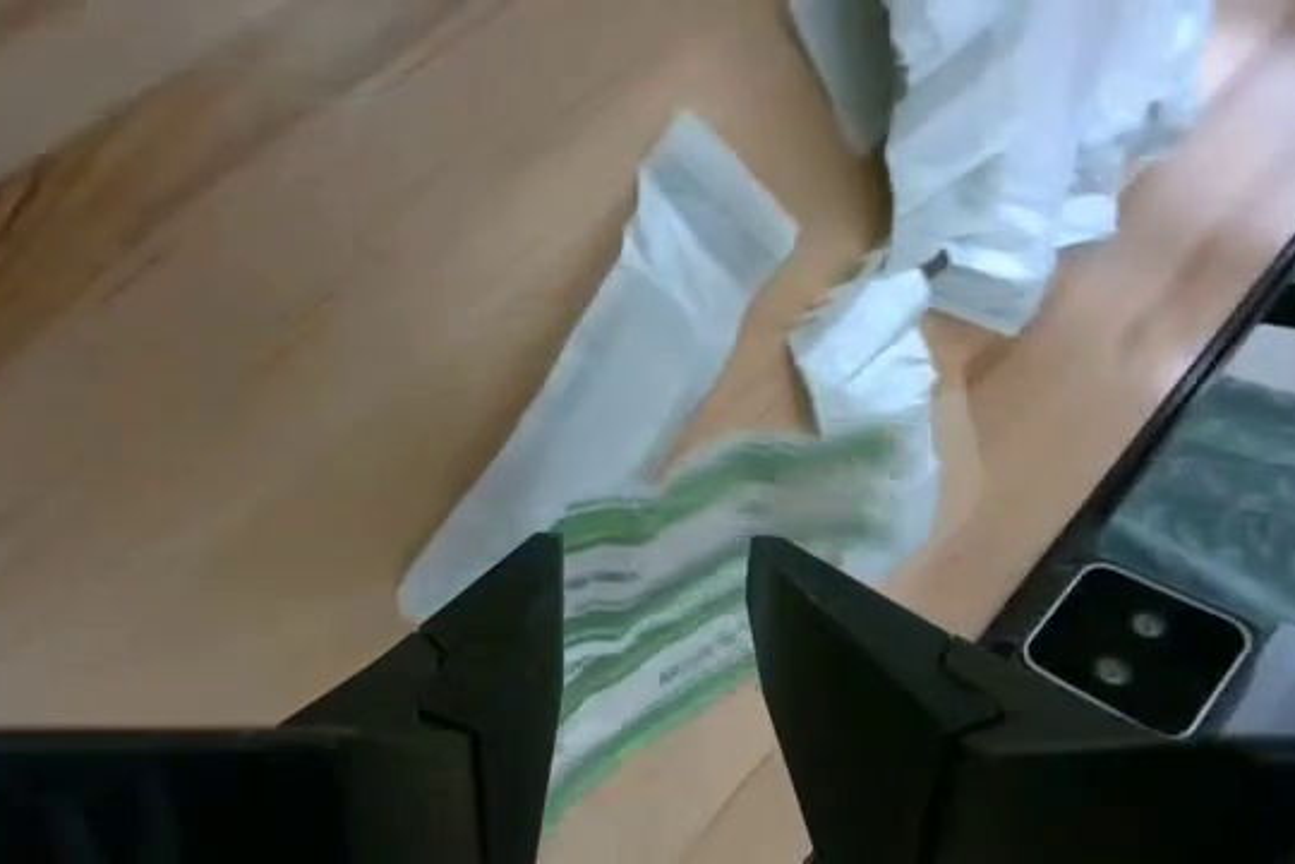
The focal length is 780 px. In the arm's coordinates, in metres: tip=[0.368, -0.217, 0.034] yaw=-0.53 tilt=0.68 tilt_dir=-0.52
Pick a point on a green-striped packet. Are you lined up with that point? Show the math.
Green-striped packet: pixel (682, 589)
Spot straight below the gripper: (579, 529)
Offset right in the image ~ 0.024 m
Offset up in the image ~ -0.019 m
Image right, in the arm's axes = (cos(yaw), sin(yaw)) = (cos(-0.53), sin(-0.53)) = (0.863, -0.506)
Image up, in the arm's axes = (-sin(yaw), cos(yaw)) = (0.506, 0.863)
Move = offset right * image right + offset up * image up = 0.024 * (0.863, -0.506) + (-0.019) * (0.506, 0.863) = (0.011, -0.029) m
Goal = tip + move = (0.368, -0.217) + (0.011, -0.029) = (0.379, -0.246) m
Distance to move = sqrt(0.011**2 + (-0.029)**2) = 0.031 m
Lined up (within 0.02 m)? 0.031 >= 0.02, so no
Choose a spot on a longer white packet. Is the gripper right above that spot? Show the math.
Longer white packet: pixel (607, 382)
Spot straight below the gripper: (579, 529)
Offset right in the image ~ 0.006 m
Offset up in the image ~ 0.023 m
Image right, in the arm's axes = (cos(yaw), sin(yaw)) = (cos(-0.53), sin(-0.53)) = (0.863, -0.506)
Image up, in the arm's axes = (-sin(yaw), cos(yaw)) = (0.506, 0.863)
Move = offset right * image right + offset up * image up = 0.006 * (0.863, -0.506) + 0.023 * (0.506, 0.863) = (0.017, 0.017) m
Goal = tip + move = (0.368, -0.217) + (0.017, 0.017) = (0.385, -0.200) m
Distance to move = sqrt(0.017**2 + 0.017**2) = 0.024 m
Lined up (within 0.02 m)? 0.024 >= 0.02, so no
